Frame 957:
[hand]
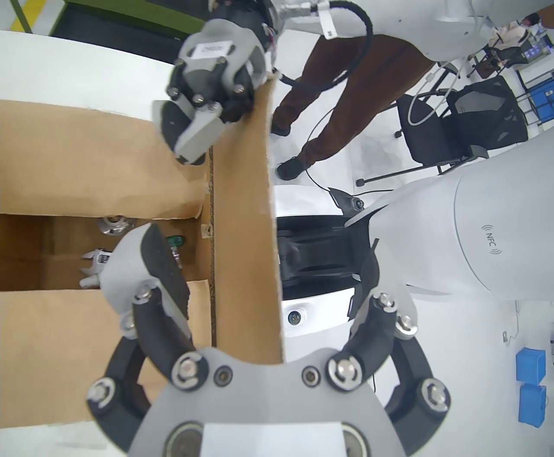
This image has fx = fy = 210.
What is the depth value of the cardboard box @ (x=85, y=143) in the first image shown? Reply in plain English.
Its depth is about 195 mm.
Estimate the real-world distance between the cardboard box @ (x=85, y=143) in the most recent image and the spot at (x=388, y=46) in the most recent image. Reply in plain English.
Looks like 735 mm.
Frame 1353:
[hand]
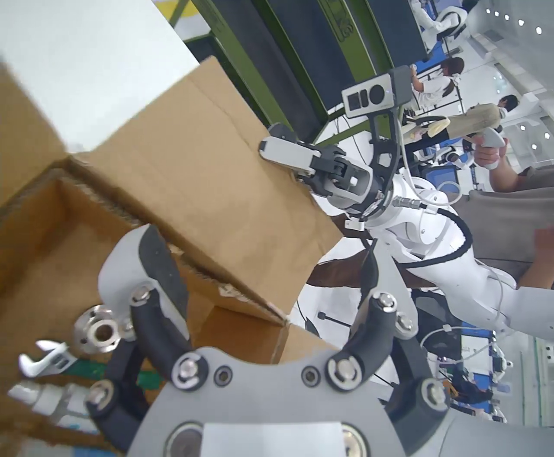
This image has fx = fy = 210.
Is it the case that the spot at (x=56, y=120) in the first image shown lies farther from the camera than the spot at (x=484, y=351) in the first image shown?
No.
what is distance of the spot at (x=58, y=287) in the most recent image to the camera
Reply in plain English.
It's 192 mm away.
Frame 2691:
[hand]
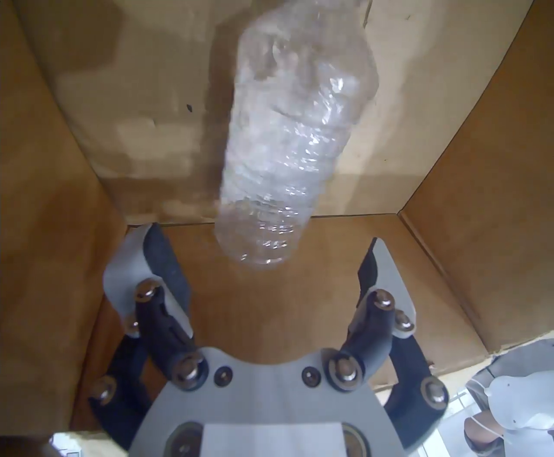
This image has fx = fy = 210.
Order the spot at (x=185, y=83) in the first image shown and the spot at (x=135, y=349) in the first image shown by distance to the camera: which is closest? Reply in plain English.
Should be the spot at (x=135, y=349) in the first image shown.
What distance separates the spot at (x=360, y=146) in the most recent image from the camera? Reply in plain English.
Roughly 169 mm.
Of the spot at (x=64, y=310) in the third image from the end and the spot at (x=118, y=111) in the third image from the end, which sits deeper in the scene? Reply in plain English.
The spot at (x=118, y=111) in the third image from the end is farther.
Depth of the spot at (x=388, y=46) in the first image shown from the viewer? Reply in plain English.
Approximately 525 mm.
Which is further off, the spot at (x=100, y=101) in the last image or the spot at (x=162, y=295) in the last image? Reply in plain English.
The farther one is the spot at (x=100, y=101) in the last image.
